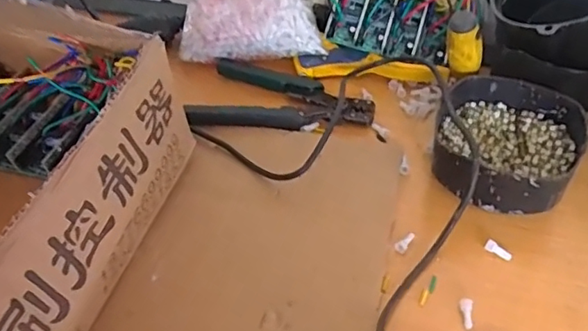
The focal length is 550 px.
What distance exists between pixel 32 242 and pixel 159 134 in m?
0.14

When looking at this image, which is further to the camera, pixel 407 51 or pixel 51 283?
pixel 407 51

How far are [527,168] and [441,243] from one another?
103mm

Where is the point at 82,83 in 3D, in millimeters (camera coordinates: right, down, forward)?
(-183, -71, 473)

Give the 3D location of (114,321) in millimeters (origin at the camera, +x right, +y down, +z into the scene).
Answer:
(-130, 113, 405)

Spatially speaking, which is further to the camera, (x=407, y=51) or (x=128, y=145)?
(x=407, y=51)

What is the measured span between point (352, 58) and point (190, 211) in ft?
0.84

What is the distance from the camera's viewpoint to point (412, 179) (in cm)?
48.8

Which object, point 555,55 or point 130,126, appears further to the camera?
point 555,55

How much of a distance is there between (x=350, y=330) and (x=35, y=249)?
0.21m

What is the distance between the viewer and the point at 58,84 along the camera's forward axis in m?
0.47

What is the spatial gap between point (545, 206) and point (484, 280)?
0.259 ft

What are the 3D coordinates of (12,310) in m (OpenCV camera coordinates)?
(-0.156, 0.080, 0.308)

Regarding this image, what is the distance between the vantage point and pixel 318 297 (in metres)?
0.41

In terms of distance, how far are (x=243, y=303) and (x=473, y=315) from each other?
167mm

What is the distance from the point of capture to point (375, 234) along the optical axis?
0.45 m

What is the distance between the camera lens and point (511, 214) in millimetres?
455

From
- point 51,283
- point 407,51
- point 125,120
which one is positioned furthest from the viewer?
point 407,51

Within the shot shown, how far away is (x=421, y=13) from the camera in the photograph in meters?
0.59

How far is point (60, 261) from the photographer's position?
0.34m

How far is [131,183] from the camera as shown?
0.40m

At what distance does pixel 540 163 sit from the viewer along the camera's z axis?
1.505 feet

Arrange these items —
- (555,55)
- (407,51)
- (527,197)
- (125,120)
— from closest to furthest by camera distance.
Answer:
(125,120) → (527,197) → (555,55) → (407,51)
